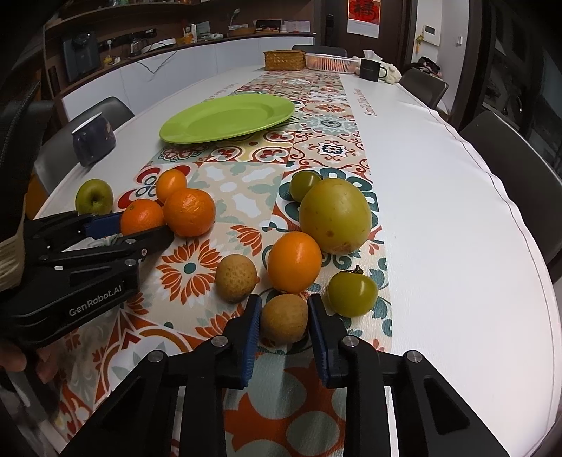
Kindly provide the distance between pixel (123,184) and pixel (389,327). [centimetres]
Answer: Best guess: 32.4 cm.
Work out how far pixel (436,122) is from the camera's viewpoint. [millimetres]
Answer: Its depth is about 386 mm.
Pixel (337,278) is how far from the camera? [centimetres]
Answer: Roughly 11.9 cm from the viewpoint.
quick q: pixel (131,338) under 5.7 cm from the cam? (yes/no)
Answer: No
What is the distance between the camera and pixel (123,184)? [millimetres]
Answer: Around 221 mm.
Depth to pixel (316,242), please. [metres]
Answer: Close to 0.128 m.
